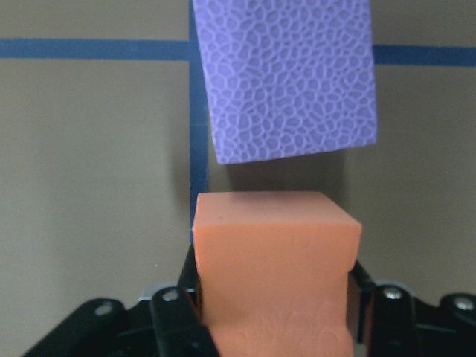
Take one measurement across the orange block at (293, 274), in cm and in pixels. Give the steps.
Actual size ≈ 5.3 cm
Edges: (198, 274), (346, 274)
Size in the image = 346 − 198 = 148 px
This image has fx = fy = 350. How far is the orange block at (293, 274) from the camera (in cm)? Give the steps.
Depth = focal length × actual size / size in the image = 350 × 5.3 / 148 = 12.5 cm
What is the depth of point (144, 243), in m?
0.20
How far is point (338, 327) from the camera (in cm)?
12.9
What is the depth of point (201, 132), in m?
0.18
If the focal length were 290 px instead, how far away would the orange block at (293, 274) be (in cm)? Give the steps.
Depth = focal length × actual size / size in the image = 290 × 5.3 / 148 = 10.4 cm
